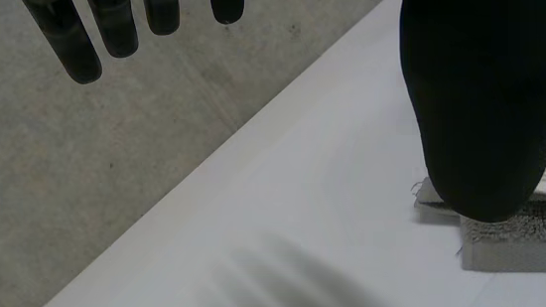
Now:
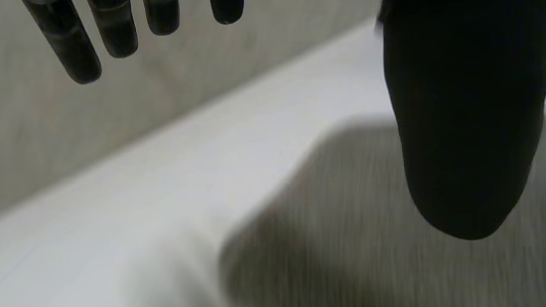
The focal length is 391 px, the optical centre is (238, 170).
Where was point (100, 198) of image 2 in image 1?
[205, 200]
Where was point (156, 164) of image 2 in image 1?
[246, 158]
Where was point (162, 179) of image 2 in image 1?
[261, 168]
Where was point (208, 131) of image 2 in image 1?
[286, 117]
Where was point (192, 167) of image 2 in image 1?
[287, 149]
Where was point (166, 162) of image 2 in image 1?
[256, 154]
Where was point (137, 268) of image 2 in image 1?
[280, 242]
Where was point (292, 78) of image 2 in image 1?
[349, 50]
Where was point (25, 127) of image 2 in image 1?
[115, 156]
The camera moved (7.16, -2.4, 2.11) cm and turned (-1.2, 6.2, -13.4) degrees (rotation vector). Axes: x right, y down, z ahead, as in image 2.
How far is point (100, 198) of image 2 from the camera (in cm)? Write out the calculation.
In image 1: (205, 200)
Lens distortion: small
Corrected for the turn = (205, 200) rotated by (1.2, -6.2, 13.4) degrees = (157, 179)
Disparity in x = 157 - 100 = 57 px
Pixels from centre = 157 - 238 = -81 px
Depth = (focal length * move right - pixels from centre * move ahead) / disparity = (391 * 7.16 - (-81) * 2.11) / 57 = (2799.56 - (-170.91)) / 57 = 2970.47 / 57 = 52.1 cm
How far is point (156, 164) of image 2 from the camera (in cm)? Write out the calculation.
In image 1: (246, 158)
Lens distortion: small
Corrected for the turn = (246, 158) rotated by (1.2, -6.2, 13.4) degrees = (208, 147)
Disparity in x = 208 - 156 = 52 px
Pixels from centre = 208 - 238 = -30 px
Depth = (focal length * move right - pixels from centre * move ahead) / disparity = (391 * 7.16 - (-30) * 2.11) / 52 = (2799.56 - (-63.3)) / 52 = 2862.86 / 52 = 55.1 cm
